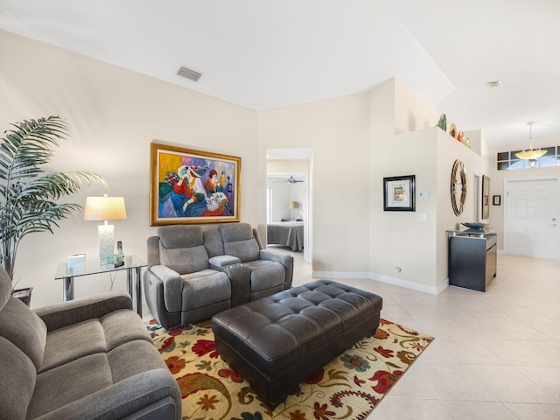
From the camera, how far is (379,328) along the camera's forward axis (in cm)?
251

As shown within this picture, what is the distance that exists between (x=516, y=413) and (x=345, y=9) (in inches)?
133

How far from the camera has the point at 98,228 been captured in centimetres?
269

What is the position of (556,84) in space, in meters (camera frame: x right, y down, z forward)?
(4.19, -1.90, 3.71)

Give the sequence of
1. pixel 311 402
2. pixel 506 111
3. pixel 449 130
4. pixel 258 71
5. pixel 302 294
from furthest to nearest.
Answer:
pixel 506 111, pixel 449 130, pixel 258 71, pixel 302 294, pixel 311 402

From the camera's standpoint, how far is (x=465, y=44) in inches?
116

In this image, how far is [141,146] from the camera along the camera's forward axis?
3.12m

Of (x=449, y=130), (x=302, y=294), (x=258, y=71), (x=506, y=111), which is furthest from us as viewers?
(x=506, y=111)

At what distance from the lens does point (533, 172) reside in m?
6.15

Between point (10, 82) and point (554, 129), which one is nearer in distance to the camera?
point (10, 82)

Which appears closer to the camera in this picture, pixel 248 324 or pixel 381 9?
pixel 248 324

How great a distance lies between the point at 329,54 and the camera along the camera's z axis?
3.01 metres

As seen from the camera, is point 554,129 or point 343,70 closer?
point 343,70

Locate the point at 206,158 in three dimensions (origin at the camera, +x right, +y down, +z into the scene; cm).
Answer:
(-111, -77, 367)

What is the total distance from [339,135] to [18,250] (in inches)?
172

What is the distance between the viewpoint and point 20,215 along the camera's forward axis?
2.15 m

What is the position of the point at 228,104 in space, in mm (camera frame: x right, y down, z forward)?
(-828, -1705, 3967)

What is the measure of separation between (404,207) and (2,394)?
410cm

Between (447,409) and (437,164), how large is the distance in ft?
9.60

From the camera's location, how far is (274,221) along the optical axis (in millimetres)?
10391

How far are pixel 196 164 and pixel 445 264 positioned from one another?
406cm

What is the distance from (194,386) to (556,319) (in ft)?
12.4

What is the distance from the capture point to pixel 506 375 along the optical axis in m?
1.81
